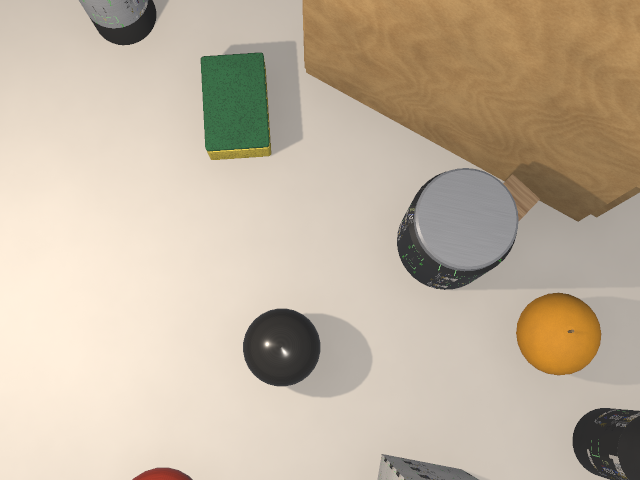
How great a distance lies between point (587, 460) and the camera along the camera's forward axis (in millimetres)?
727

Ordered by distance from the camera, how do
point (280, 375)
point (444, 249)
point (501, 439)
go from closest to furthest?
point (444, 249) → point (280, 375) → point (501, 439)

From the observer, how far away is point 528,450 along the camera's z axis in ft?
2.488

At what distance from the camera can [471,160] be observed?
0.793 metres

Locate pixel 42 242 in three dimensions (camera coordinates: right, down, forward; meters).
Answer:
(-0.254, 0.002, 0.786)

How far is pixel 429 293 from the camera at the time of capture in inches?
30.73

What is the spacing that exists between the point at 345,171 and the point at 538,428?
289 mm

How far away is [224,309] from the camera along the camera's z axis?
777mm

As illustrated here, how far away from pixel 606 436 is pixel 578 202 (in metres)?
0.199

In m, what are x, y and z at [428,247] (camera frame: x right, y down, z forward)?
(0.084, 0.006, 0.663)

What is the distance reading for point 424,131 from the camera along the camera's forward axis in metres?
0.789

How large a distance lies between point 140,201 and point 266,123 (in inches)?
5.46

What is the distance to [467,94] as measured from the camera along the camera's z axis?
65.9 centimetres

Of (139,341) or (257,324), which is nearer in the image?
(257,324)

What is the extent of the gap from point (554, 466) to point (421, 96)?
1.128 feet

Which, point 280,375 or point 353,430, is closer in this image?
point 280,375

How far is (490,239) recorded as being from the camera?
664 millimetres
